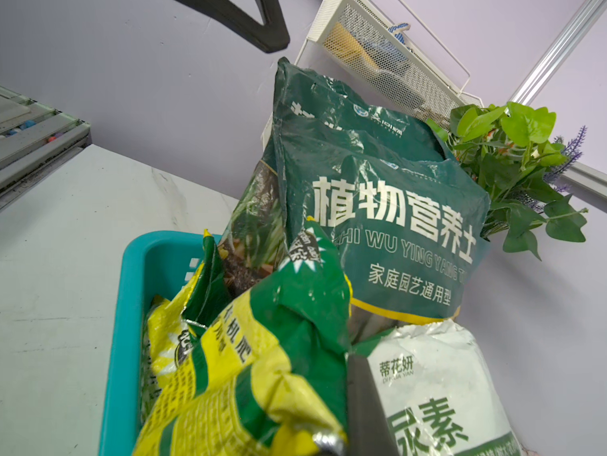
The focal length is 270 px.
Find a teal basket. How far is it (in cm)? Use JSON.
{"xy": [157, 258], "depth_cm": 21.5}
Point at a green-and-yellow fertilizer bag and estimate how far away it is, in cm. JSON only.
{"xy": [280, 413], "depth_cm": 6.3}
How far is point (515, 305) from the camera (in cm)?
50.6
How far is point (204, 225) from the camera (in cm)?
42.2
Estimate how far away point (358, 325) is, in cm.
15.5
